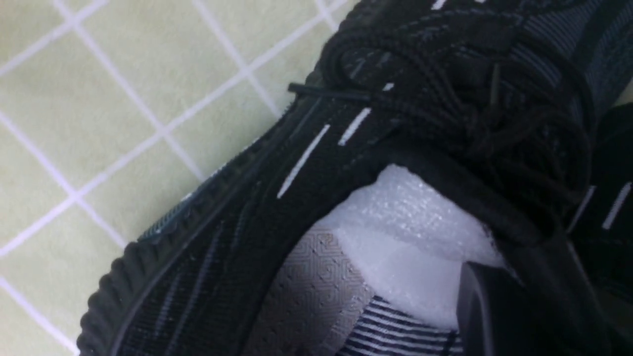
**What's the z-distance of pixel <158, 193> from the camera in cm? No need to be exact.**
17 cm from the camera.

**What's the z-distance of pixel <79, 295> from the camera in cm? No need to be exact.**
17 cm from the camera.

**What's the z-distance of pixel <119, 236> from the camera in cm? No need to be exact.**
17 cm from the camera.

**What's the z-distance of pixel <243, 127> from the camera in cm? No need to be exact.**
18 cm from the camera.

**What's the z-distance of pixel <139, 153> from the camera in cm? No need to be exact.**
17 cm from the camera.

**What's the z-distance of pixel <219, 44> from the camera in cm? No need to be exact.**
17 cm from the camera.

**Can you measure pixel <288, 84> to pixel <139, 153> in cm? No need to be exact.**
approx 6 cm

**What's the z-distance of pixel <288, 84> from the camera in cm? No need to be exact.**
18 cm or so.

